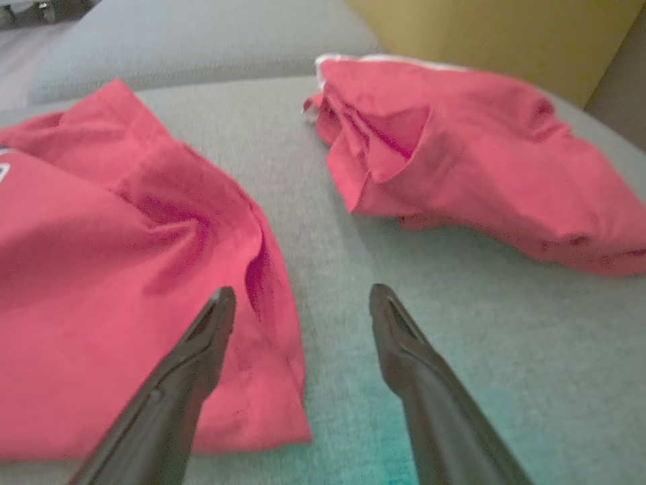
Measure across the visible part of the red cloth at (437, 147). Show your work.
Real size ~ 17.4 cm
Edges: (317, 119), (634, 195)
Size in pixels = sqrt((634 - 317)**2 + (195 - 119)**2) = 326 px
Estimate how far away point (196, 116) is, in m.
0.25
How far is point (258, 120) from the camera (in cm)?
24.4
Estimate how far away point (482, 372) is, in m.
0.12
